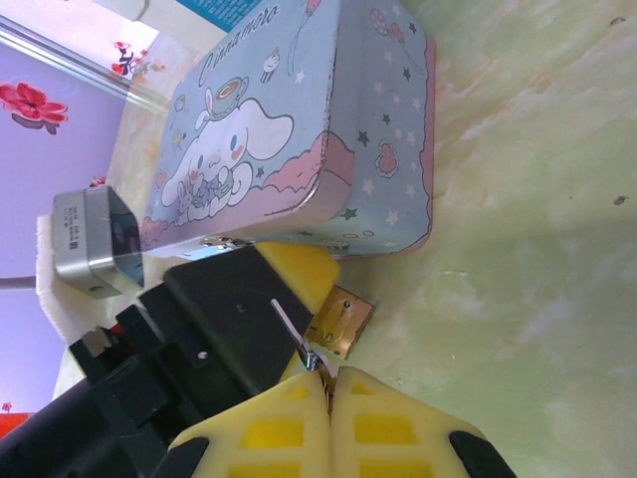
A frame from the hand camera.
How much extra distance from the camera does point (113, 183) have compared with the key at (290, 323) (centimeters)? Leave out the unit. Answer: 53.2
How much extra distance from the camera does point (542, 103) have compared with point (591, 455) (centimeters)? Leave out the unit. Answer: 3.9
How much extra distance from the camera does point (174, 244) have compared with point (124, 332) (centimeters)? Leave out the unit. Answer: 7.4
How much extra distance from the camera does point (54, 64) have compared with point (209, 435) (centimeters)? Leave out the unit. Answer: 70.9
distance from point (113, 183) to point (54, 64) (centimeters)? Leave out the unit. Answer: 32.6
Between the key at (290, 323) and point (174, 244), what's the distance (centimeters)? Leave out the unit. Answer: 10.3
